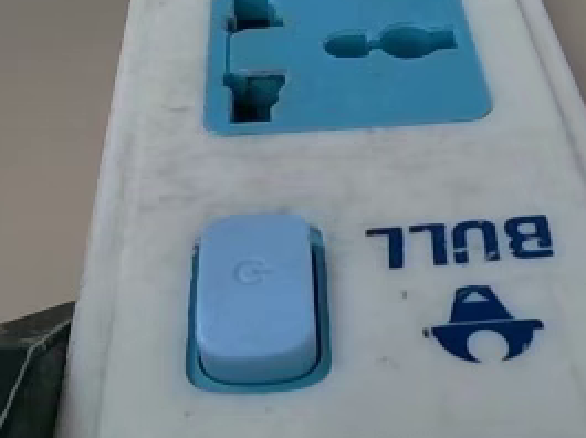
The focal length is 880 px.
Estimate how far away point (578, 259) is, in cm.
8.0
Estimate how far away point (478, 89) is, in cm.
9.9
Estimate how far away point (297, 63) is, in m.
0.104
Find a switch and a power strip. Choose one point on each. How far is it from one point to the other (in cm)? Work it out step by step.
Switch: pixel (253, 299), depth ≈ 7.5 cm
Power strip: pixel (381, 381), depth ≈ 7.3 cm
Gap in the image plane ≈ 1.3 cm
Depth gap = 7.5 - 7.3 = 0.2 cm
Distance = √(gap in the image plane² + depth gap²) = √(1.3² + 0.2²) = 1.3 cm
